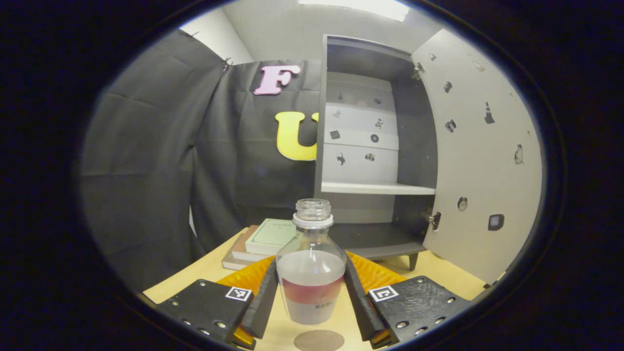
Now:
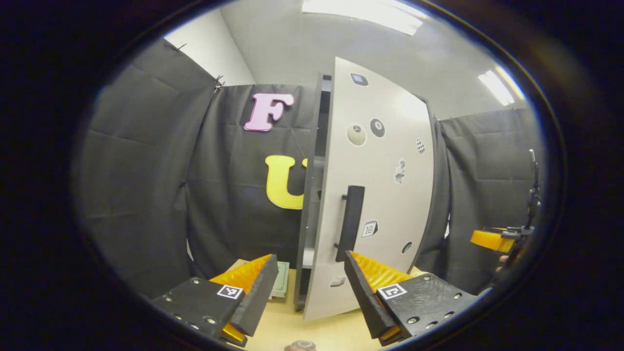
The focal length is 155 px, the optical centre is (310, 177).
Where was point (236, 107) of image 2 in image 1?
[245, 78]
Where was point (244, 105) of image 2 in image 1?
[253, 76]
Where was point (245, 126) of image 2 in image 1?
[256, 92]
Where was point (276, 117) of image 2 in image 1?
[284, 82]
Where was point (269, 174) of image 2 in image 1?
[279, 129]
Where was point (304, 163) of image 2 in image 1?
[314, 116]
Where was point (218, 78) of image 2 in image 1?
[226, 59]
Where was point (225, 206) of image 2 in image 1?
[233, 164]
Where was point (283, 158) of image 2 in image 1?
[293, 113]
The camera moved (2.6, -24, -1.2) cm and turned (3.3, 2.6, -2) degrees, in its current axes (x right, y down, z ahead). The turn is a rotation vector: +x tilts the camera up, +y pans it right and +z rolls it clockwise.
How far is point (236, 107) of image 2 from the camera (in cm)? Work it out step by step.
In image 1: (245, 78)
Lens distortion: too large to triangulate
Depth: about 86.2 cm
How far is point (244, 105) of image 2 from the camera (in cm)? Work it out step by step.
In image 1: (253, 76)
Lens distortion: too large to triangulate
Depth: about 86.9 cm
